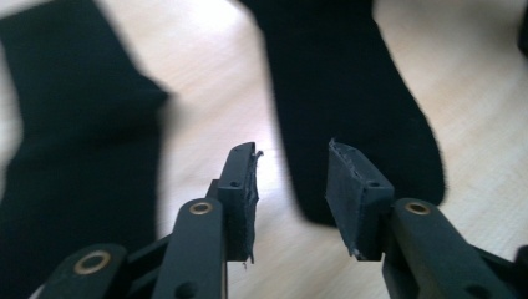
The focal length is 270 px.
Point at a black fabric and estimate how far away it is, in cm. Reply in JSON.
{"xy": [345, 101], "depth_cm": 15.9}
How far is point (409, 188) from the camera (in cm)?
13.8
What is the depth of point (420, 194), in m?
0.136
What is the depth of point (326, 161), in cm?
14.3
